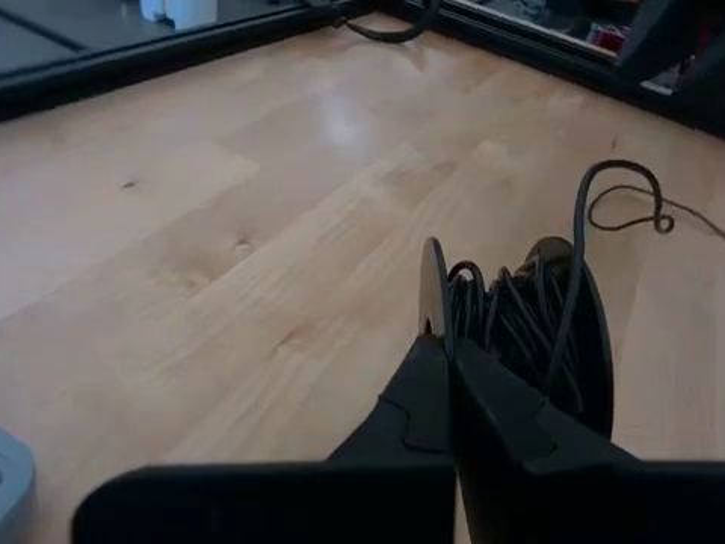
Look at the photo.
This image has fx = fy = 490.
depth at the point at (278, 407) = 180 millimeters
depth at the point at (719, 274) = 280 millimeters
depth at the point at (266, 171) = 291 millimeters
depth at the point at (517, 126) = 392 millimeters
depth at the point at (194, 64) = 381 millimeters
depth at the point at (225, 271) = 226 millimeters
